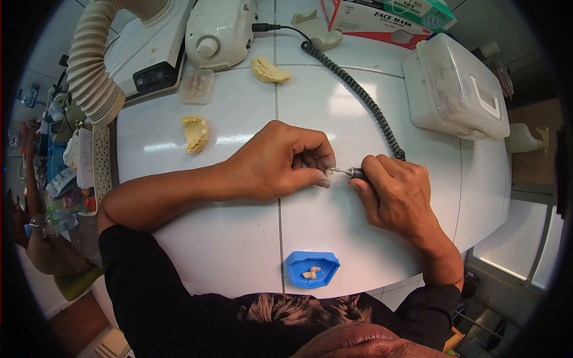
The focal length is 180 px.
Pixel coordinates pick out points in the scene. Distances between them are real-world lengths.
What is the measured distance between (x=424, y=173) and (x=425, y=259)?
172 mm

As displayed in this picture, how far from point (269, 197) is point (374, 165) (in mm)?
132

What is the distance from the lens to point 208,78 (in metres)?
0.242

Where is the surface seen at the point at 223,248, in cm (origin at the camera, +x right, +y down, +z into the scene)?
(-10.4, 12.0, 26.3)

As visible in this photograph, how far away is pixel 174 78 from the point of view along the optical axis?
0.710ft

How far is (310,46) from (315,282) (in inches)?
15.02

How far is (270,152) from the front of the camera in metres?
0.184

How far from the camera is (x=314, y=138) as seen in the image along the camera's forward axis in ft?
0.653

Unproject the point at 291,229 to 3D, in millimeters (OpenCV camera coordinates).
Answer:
(4, 83, 265)

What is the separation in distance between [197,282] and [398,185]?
375 millimetres

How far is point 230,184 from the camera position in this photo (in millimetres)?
192

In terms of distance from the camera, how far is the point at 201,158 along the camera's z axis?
24.8 centimetres

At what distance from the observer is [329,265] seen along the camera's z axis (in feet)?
0.860

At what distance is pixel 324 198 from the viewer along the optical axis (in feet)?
0.854

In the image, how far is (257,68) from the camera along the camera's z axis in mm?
235

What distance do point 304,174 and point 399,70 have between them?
0.277m

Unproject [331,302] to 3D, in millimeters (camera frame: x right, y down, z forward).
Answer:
(74, 222, 252)
